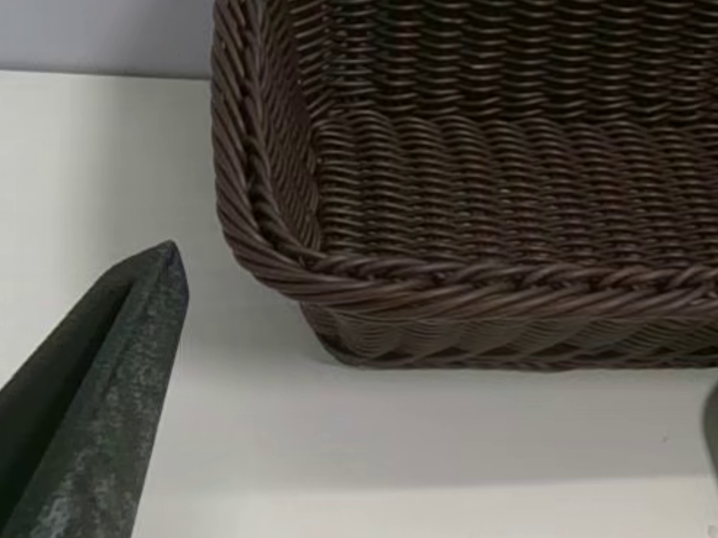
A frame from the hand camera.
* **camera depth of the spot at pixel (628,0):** 40.5 centimetres
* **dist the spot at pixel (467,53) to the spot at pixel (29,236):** 19.9 centimetres
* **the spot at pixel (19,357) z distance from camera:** 35.6 centimetres
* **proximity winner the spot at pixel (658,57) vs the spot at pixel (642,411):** The spot at pixel (642,411)
